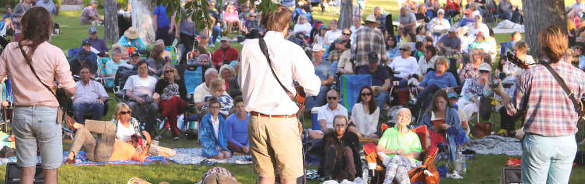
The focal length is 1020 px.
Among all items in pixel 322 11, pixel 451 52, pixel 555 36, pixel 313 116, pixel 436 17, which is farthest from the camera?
pixel 322 11

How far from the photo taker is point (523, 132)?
6177 millimetres

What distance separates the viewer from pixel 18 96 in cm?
614

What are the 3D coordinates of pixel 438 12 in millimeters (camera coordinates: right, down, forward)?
(3562, -1925, 24916)

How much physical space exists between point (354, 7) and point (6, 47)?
2190 cm

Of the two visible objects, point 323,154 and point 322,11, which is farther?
point 322,11

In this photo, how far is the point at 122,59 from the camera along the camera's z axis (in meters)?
17.1

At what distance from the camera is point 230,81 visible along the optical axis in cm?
1460

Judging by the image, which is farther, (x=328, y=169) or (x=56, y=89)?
(x=328, y=169)

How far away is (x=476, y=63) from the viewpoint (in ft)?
48.5

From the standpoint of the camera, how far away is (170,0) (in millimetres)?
7781

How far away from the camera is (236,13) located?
2762 cm

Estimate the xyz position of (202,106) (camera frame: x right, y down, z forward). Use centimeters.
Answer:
(-120, 20, 1372)

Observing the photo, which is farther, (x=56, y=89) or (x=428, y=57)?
(x=428, y=57)

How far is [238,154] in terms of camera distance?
12390 millimetres

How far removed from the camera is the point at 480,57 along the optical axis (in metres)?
14.8

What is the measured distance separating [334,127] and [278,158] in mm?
5214

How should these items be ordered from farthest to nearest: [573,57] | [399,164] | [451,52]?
[451,52] → [573,57] → [399,164]

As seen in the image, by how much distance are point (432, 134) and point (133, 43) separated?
30.9 ft

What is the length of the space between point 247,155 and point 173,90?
2345 millimetres

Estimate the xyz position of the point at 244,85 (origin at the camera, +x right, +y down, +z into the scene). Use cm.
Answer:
(-29, -4, 607)

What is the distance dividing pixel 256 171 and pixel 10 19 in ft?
61.0

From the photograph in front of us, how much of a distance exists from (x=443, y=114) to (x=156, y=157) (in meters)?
3.46
